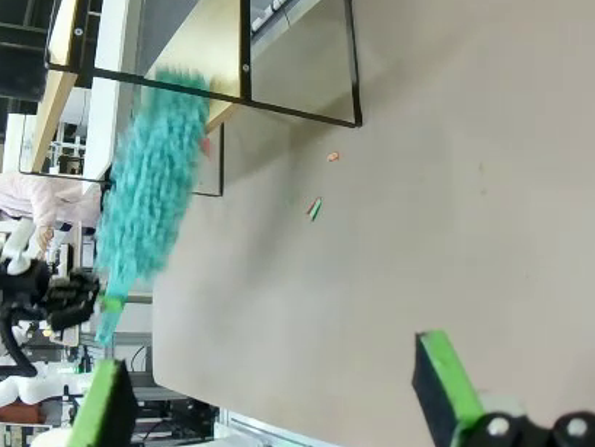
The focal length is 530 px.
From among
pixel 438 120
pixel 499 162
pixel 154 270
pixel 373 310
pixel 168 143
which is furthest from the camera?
pixel 154 270

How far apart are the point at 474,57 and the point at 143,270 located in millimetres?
472

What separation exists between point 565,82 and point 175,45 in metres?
0.53

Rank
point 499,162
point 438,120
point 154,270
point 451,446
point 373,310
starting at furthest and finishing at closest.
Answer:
point 154,270
point 373,310
point 438,120
point 499,162
point 451,446

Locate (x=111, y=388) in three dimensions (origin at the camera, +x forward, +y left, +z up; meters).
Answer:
(0.126, 0.048, -0.044)

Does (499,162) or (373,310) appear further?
(373,310)

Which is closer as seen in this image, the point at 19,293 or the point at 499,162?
the point at 499,162

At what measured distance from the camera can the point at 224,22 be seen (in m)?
0.57

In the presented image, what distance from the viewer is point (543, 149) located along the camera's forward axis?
0.40 m

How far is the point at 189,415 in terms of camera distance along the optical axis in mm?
2613

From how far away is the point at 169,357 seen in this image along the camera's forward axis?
3.649 ft

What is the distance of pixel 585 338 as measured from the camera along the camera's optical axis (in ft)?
1.16

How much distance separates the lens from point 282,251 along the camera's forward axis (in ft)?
2.44

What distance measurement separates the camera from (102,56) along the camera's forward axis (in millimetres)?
2221

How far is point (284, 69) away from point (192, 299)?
49.6 cm

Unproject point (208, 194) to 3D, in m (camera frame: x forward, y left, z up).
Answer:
(0.985, 0.168, 0.055)

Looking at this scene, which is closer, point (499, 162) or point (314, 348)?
point (499, 162)

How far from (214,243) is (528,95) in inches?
26.01

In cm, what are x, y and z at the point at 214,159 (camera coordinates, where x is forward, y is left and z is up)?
(98.0, 15.7, 12.1)

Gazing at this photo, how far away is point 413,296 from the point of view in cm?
51.9

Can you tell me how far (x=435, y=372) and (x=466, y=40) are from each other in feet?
1.43

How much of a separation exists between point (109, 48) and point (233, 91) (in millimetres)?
1864

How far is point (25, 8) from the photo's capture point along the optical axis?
5225mm
